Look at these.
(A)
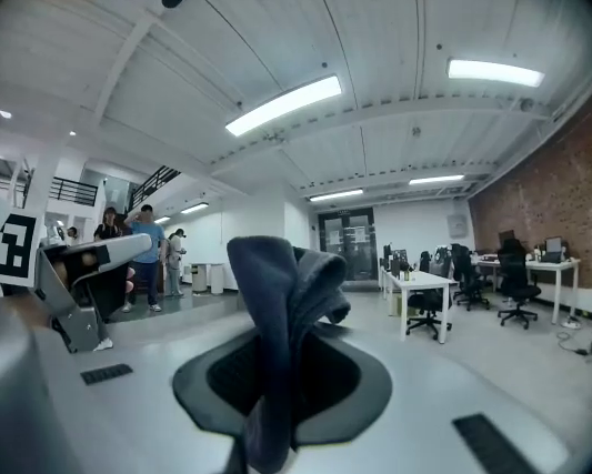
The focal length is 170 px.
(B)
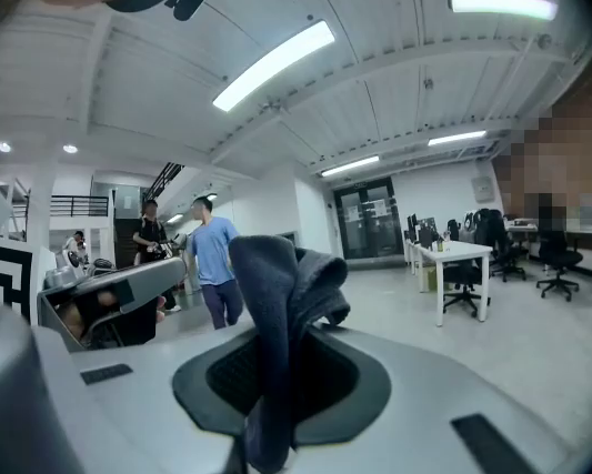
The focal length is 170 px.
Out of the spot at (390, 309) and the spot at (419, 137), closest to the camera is the spot at (390, 309).
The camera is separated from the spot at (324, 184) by 4.7 meters.
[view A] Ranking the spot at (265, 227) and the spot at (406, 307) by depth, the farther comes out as the spot at (265, 227).
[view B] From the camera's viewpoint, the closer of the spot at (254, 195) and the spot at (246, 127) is the spot at (246, 127).
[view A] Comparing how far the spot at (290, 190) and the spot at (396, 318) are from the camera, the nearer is the spot at (396, 318).
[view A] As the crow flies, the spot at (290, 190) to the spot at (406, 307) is 3.2 meters.
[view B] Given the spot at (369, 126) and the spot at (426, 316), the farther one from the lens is the spot at (369, 126).
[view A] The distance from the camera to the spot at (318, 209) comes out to 5.3 meters.
